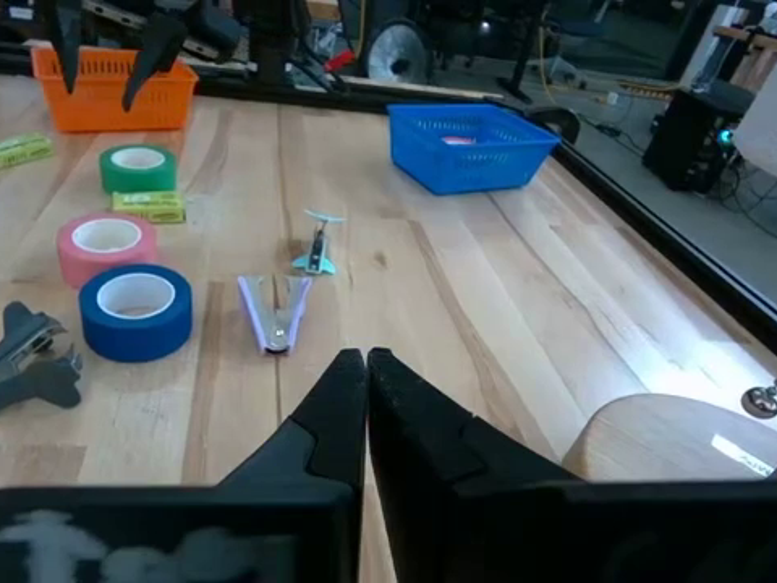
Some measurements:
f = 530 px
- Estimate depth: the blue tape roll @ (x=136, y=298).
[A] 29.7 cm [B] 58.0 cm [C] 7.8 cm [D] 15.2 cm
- [A]
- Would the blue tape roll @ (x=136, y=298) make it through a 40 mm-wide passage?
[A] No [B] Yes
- [A]
